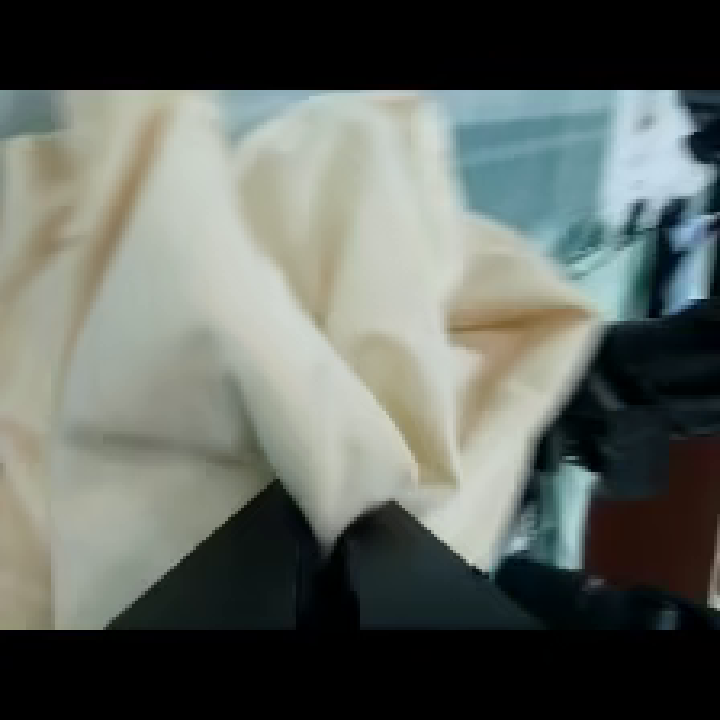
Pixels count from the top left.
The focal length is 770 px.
The surface at (605, 197) and the surface at (564, 152): which one is nearer to the camera? Return JSON. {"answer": "surface at (564, 152)"}
The surface at (252, 110) and the surface at (541, 207): which one is nearer to the camera? Return JSON. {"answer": "surface at (252, 110)"}
The surface at (570, 194) and the surface at (515, 117): which one is nearer to the camera? Return JSON. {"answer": "surface at (515, 117)"}
Let me know the depth of the surface at (515, 133). Give it in cm. Return JSON. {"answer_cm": 52.5}
Roughly how far is the surface at (605, 197) from the surface at (570, 194) in the actual scene? Give it in cm. Return JSON. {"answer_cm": 10.6}
